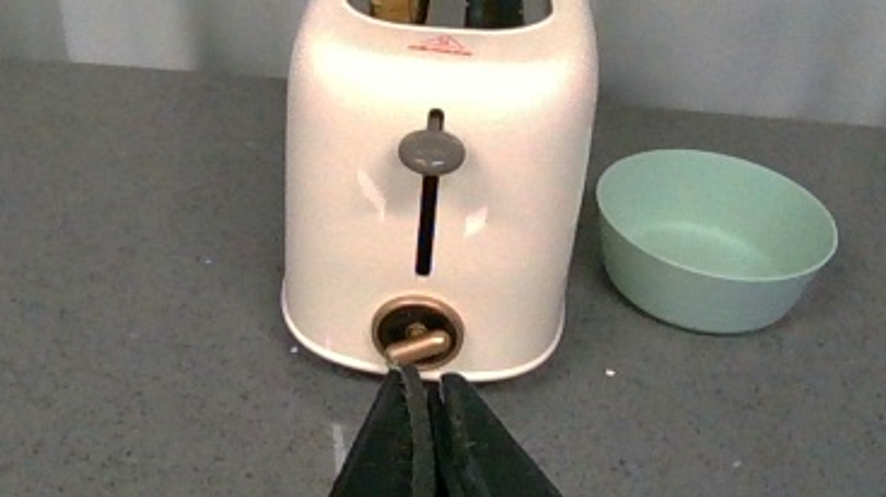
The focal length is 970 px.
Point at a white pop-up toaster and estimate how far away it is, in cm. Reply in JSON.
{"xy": [438, 133], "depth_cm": 34.3}
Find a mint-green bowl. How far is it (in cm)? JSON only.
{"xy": [715, 242], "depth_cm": 54.4}
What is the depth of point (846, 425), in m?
0.43
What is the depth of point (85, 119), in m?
0.67
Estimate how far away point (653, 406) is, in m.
0.44
